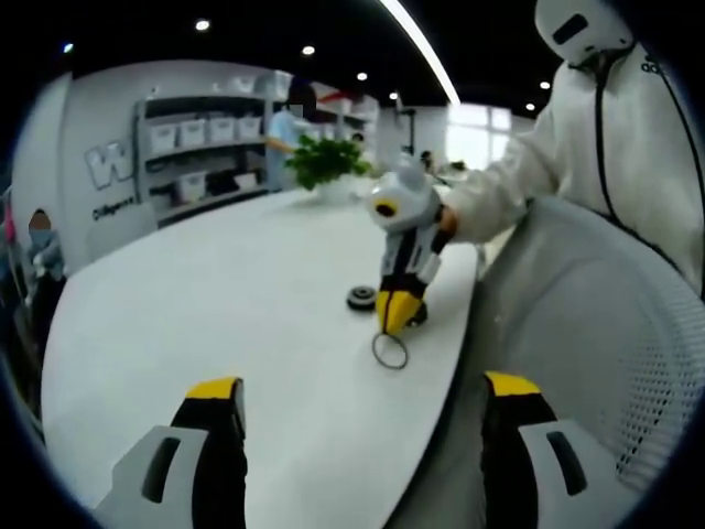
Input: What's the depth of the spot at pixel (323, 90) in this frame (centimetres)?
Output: 317.6
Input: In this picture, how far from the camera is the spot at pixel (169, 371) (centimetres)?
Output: 18.5
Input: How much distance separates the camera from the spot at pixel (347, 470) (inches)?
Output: 5.0
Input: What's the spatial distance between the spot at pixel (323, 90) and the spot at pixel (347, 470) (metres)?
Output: 4.503
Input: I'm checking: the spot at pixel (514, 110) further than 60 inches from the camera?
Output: Yep.
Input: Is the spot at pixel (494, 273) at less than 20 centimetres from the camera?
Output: Nope.
